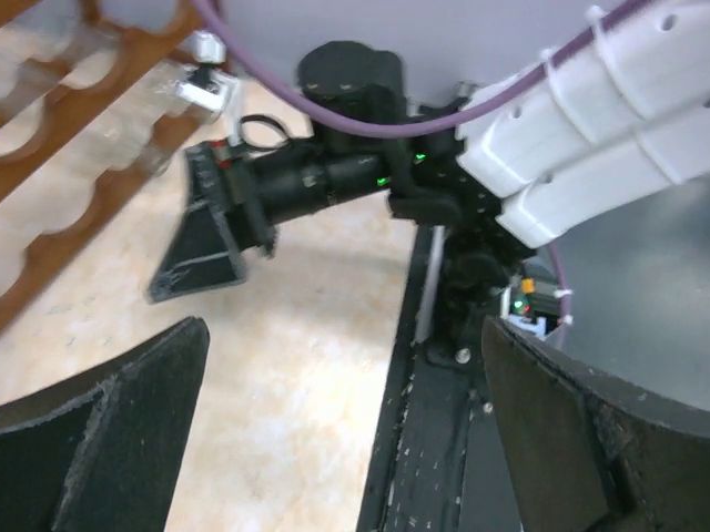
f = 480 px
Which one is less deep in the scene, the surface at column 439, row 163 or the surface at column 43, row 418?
surface at column 43, row 418

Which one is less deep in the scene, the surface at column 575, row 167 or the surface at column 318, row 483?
surface at column 575, row 167

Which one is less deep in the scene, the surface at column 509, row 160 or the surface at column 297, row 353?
surface at column 509, row 160

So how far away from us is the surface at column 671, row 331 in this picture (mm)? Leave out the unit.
514

